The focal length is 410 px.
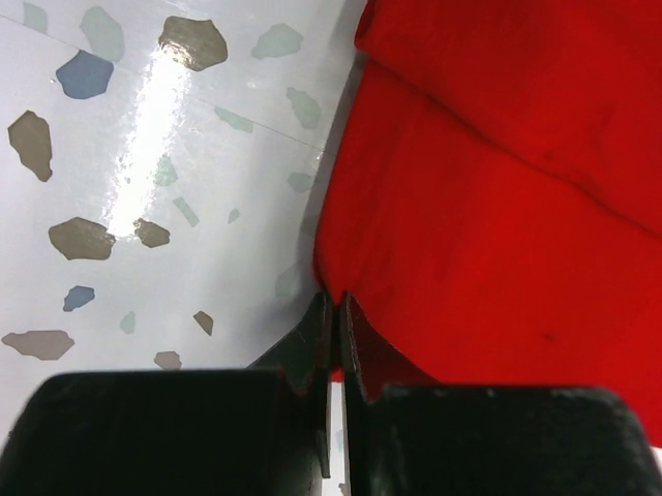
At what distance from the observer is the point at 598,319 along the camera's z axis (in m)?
0.173

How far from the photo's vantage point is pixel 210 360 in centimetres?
15.1

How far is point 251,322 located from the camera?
0.150m

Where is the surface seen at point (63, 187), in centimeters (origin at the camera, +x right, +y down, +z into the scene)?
(-8.5, -2.1, 12.4)

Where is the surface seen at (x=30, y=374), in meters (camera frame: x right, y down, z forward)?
(-0.107, 0.042, 0.139)

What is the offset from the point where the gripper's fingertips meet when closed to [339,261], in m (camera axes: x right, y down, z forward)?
(0.002, -0.015, -0.006)

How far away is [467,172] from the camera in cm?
14.3

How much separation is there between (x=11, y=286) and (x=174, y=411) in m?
0.135

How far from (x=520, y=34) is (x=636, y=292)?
0.391 feet

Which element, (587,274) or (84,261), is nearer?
(84,261)

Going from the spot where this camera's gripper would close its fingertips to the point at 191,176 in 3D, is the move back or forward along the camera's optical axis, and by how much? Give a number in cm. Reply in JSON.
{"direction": "back", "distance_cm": 1.9}

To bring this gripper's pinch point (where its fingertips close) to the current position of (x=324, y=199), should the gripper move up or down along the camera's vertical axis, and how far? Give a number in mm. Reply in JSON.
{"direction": "up", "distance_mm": 37}

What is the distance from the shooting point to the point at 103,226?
13.0 cm

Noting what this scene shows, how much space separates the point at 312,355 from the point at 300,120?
7.9 cm

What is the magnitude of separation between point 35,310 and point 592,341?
0.708ft

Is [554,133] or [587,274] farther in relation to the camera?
[587,274]

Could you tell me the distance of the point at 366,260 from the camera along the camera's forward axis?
0.476 ft

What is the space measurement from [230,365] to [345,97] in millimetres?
105

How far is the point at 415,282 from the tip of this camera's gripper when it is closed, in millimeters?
30

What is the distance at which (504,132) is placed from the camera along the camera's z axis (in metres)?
0.138

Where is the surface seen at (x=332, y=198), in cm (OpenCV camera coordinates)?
(-0.2, -1.9, 13.7)

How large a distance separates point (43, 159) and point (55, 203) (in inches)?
0.52

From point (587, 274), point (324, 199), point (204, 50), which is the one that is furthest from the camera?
point (587, 274)

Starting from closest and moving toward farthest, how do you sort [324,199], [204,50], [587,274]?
[204,50], [324,199], [587,274]

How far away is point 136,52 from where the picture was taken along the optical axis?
117mm

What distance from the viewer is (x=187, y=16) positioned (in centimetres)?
11.7

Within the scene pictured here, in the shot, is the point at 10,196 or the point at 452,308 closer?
the point at 10,196
